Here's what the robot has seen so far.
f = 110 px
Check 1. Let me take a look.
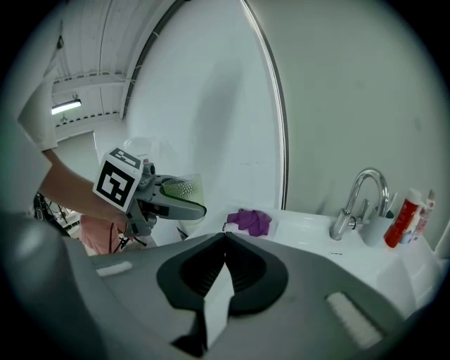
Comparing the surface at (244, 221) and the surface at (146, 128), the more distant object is the surface at (146, 128).
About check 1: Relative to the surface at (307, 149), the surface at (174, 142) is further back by 34.1 centimetres.
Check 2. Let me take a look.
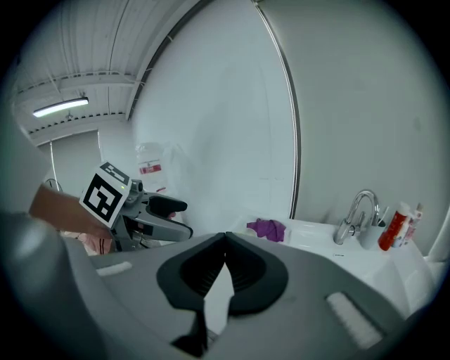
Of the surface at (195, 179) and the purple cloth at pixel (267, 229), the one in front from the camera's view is the purple cloth at pixel (267, 229).
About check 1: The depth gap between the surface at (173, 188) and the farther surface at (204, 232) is 26.2 centimetres.
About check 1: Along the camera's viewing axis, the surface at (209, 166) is 60.3 centimetres out.
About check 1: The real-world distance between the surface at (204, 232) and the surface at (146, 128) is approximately 139.6 centimetres.
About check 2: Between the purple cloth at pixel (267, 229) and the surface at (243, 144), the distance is 43.7 centimetres.
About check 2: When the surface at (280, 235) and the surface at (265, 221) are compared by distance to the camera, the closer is the surface at (280, 235).
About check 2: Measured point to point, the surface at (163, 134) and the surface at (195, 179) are 70.3 centimetres apart.
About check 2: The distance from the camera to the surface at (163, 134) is 105.2 centimetres.
